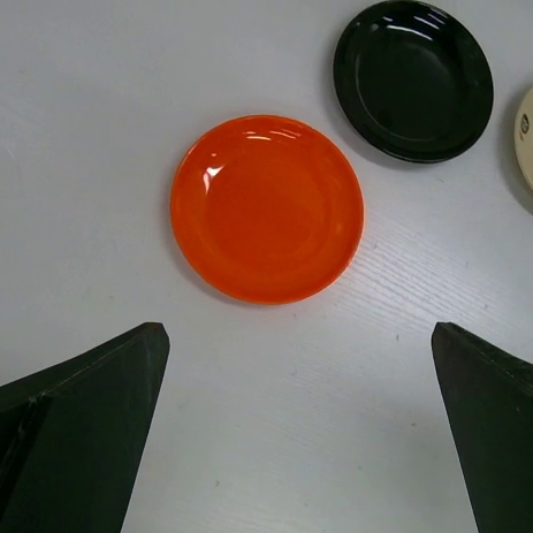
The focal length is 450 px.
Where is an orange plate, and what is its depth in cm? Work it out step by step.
Location: (267, 200)
Endpoints: (170, 209), (363, 209)
Size in the image = 363 - 170 = 193 px
Real size ≈ 15.0 cm
Depth = focal length * real size / size in the image = 450 * 15.0 / 193 = 35.0 cm
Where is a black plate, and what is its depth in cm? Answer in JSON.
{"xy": [412, 74], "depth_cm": 39.9}
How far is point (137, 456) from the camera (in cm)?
12.7
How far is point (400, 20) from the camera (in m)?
0.396
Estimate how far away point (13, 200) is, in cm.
32.2
